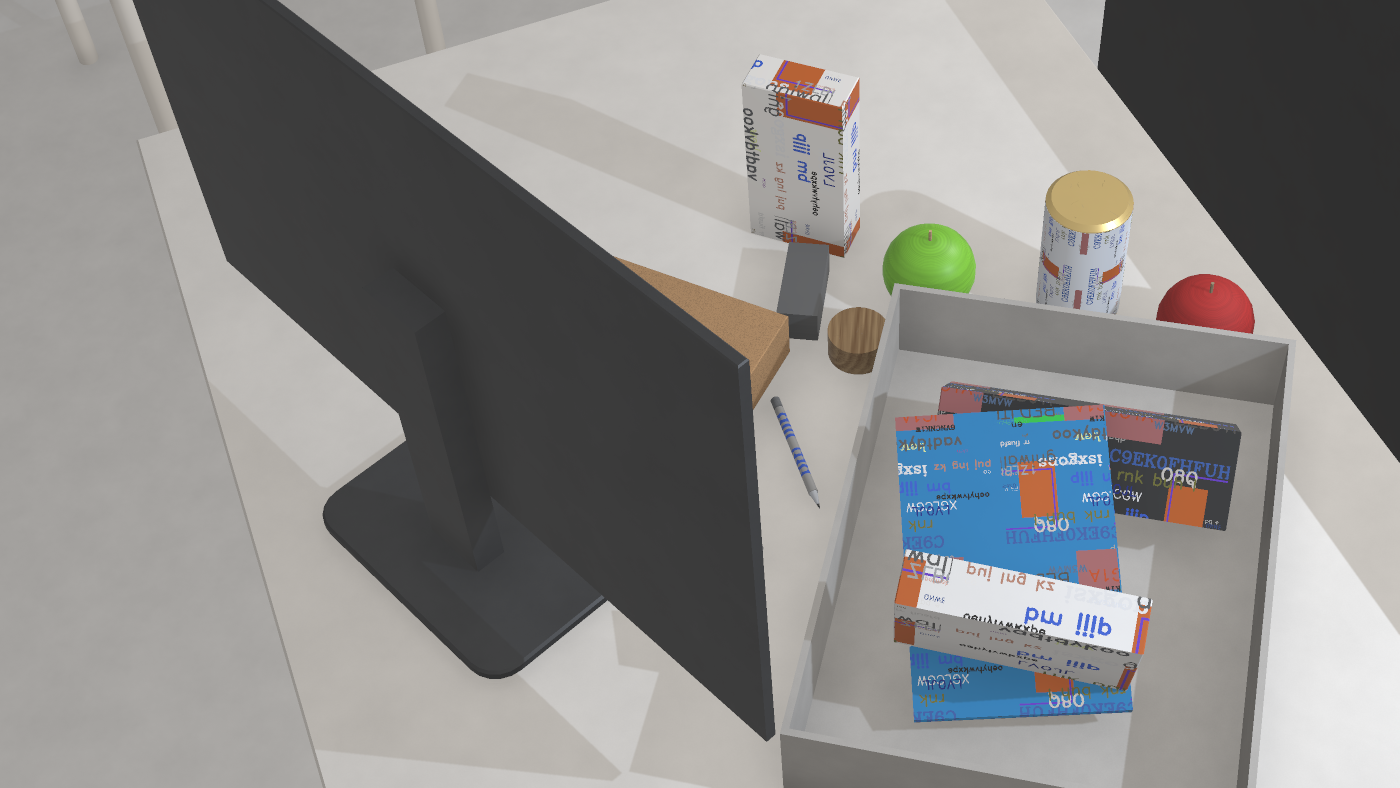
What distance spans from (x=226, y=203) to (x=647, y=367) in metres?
0.547

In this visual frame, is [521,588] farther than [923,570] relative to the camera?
Yes

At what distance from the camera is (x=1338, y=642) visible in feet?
4.640

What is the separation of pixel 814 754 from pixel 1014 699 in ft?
0.481

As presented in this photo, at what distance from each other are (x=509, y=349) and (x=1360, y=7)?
2.819ft

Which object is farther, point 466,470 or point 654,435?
point 466,470

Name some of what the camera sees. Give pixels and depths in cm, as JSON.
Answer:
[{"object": "monitor", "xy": [481, 363], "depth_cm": 129.7}, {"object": "box", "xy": [1020, 620], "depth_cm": 128.7}]

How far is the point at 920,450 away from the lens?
1.421 meters

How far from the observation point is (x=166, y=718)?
2218 millimetres

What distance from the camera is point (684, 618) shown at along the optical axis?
1.288 metres

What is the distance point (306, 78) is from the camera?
1.235 meters

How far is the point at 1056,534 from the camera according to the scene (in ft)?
4.571

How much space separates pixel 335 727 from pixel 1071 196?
0.670m

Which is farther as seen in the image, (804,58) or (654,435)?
(804,58)

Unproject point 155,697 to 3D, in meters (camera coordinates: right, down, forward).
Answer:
(-0.602, 0.336, 2.236)

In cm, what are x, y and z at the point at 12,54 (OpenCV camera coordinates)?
(-99.9, -49.3, 293.9)

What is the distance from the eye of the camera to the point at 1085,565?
1.385 meters

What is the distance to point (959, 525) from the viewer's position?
1403 millimetres
